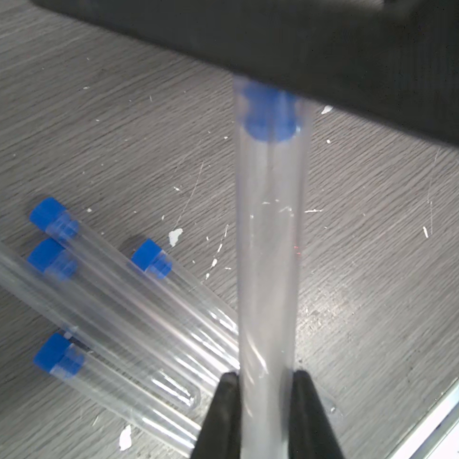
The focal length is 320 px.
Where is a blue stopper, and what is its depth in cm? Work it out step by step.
Location: (53, 359)
Opposite edges: (43, 345), (76, 372)
Apparent size = sqrt((76 - 43)**2 + (372 - 345)**2) = 43 px
True size ~ 2.2 cm
Depth = focal length * true size / apparent size = 320 * 2.2 / 43 = 16.4 cm
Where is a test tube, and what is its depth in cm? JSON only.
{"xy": [81, 370], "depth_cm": 17.1}
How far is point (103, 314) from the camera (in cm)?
17.7
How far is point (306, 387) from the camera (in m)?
0.084
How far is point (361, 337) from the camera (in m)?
0.220
